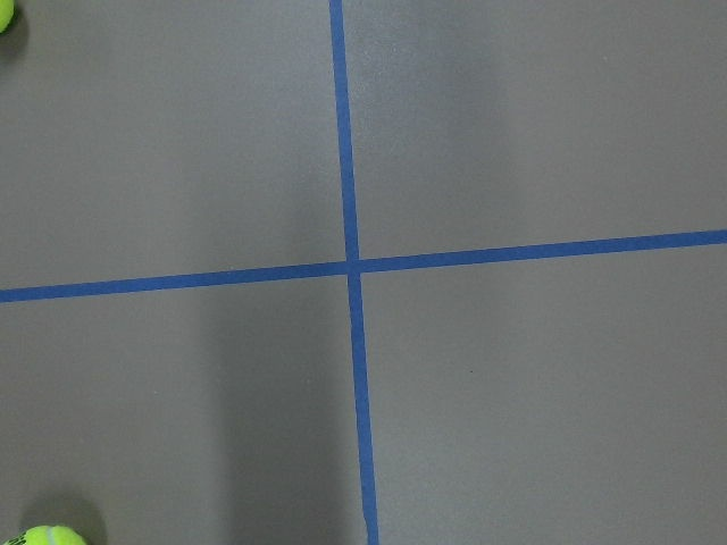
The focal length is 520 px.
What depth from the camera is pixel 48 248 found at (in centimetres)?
41.7

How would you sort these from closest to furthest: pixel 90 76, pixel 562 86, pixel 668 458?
1. pixel 668 458
2. pixel 562 86
3. pixel 90 76

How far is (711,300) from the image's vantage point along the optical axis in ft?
1.238

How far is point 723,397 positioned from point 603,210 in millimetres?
157

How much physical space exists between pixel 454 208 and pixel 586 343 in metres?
0.138

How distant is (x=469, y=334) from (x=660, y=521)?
18.5 centimetres

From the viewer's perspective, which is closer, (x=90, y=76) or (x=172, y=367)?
(x=172, y=367)

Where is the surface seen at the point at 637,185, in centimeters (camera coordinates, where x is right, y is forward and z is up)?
(20.3, 38.9, 6.3)

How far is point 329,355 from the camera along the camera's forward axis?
0.393m

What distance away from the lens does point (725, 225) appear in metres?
0.382

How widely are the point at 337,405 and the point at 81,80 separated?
336mm

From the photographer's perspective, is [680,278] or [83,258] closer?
[680,278]

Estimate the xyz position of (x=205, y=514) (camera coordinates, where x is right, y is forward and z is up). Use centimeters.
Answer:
(-11.8, 38.9, -18.2)

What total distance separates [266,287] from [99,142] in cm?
18.2

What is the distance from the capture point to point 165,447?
0.395m

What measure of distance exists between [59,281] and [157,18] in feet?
0.745

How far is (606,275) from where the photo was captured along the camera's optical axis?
0.384 m

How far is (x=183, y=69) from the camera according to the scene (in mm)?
423

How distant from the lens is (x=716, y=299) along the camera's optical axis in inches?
14.85

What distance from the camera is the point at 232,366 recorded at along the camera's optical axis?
1.306 feet

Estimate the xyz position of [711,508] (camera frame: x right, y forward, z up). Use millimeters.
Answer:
(244, 366, -167)

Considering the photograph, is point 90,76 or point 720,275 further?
point 90,76

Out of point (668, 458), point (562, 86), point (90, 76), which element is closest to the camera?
point (668, 458)
